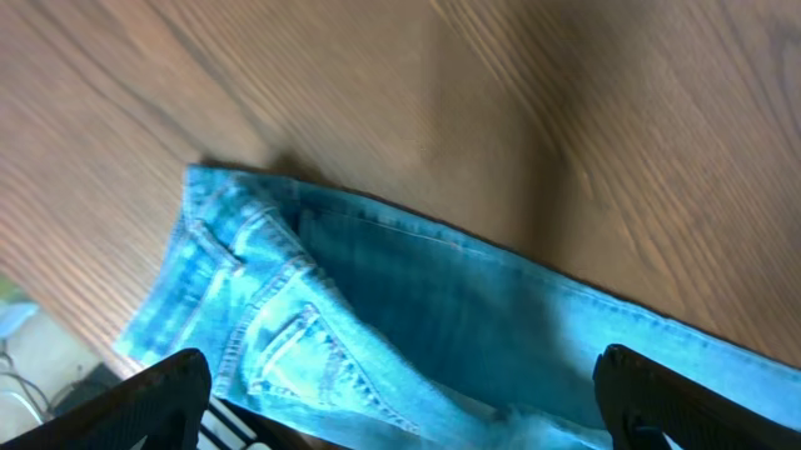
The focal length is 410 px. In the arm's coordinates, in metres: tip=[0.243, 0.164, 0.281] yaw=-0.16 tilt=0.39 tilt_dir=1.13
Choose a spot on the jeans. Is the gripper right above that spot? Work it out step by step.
Jeans: pixel (491, 339)
Where the gripper would land: (366, 237)
Offset right in the picture ~ 0.124 m
Offset up in the picture ~ -0.105 m
Picture right, in the arm's axes = (cos(yaw), sin(yaw)) = (cos(-0.16), sin(-0.16)) = (0.987, -0.159)
Picture up, in the arm's axes = (-sin(yaw), cos(yaw)) = (0.159, 0.987)
Move = offset right * picture right + offset up * picture up = 0.124 * (0.987, -0.159) + (-0.105) * (0.159, 0.987) = (0.106, -0.123) m
Target = tip + move = (0.243, 0.164) + (0.106, -0.123) = (0.349, 0.041) m
Length of the move = sqrt(0.106**2 + (-0.123)**2) = 0.162 m
Lined up (within 0.02 m)? 0.162 >= 0.02, so no
